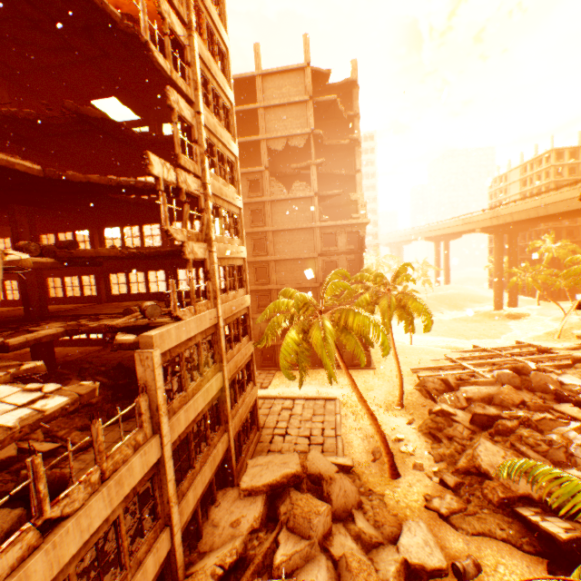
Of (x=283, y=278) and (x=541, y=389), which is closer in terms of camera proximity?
(x=541, y=389)

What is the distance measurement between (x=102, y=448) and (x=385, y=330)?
38.8 ft

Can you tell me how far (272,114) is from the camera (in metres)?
29.9

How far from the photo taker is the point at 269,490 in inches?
480

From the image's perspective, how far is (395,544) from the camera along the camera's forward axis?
37.4 ft

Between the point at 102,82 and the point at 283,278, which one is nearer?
the point at 102,82

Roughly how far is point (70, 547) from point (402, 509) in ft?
42.0

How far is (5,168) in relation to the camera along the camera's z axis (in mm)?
9781

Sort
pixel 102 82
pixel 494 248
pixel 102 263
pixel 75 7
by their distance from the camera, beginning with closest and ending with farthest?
pixel 75 7 < pixel 102 263 < pixel 102 82 < pixel 494 248

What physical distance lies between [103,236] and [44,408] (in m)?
16.9

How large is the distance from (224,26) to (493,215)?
56.3 meters

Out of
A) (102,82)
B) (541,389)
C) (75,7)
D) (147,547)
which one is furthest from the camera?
(541,389)

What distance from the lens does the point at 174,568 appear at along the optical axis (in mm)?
9234

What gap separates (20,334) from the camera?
11.0 metres

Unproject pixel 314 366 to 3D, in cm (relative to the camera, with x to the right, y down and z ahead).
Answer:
(266, 838, 3212)

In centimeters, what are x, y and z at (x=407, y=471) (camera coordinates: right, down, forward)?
(609, 945, 1516)

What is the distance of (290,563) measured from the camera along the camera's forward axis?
9.22 meters

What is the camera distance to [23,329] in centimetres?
1164

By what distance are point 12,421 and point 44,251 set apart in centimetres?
853

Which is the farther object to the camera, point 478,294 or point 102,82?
point 478,294

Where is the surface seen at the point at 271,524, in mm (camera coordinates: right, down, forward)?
(-720, 9046, 11242)

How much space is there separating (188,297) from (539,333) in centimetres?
5444

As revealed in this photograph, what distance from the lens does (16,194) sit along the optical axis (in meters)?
12.7
